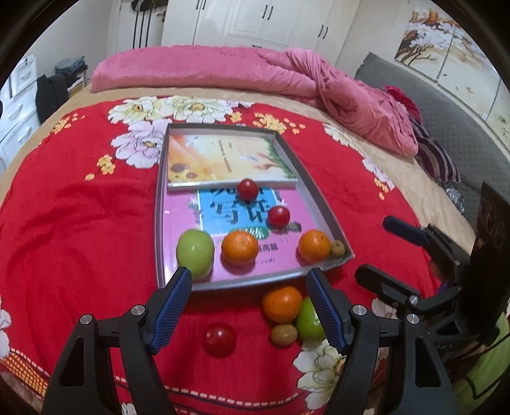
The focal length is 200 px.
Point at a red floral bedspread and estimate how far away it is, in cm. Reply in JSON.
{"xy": [83, 252], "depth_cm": 16.7}
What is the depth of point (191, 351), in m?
0.148
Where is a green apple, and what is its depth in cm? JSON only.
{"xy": [195, 245], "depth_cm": 17.4}
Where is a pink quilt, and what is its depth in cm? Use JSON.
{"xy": [296, 74], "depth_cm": 64.7}
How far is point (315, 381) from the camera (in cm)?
15.2
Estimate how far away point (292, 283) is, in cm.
21.8
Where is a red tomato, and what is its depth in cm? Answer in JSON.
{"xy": [220, 337], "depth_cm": 15.0}
